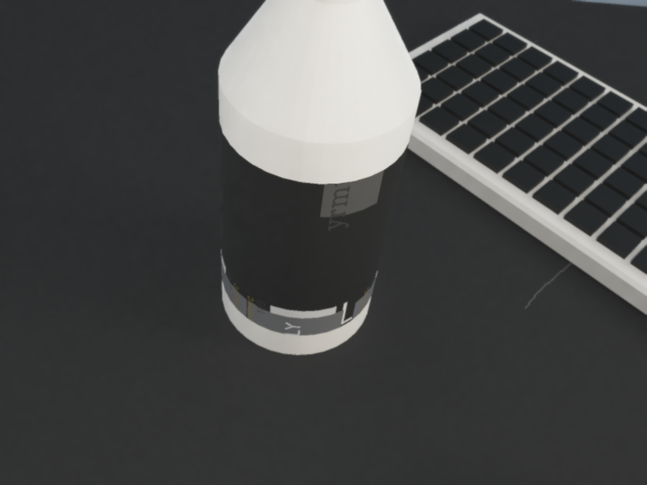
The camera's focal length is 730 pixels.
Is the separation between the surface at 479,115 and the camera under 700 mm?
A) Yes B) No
A
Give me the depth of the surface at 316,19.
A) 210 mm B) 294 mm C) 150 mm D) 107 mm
A
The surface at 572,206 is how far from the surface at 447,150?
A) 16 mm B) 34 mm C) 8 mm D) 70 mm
D
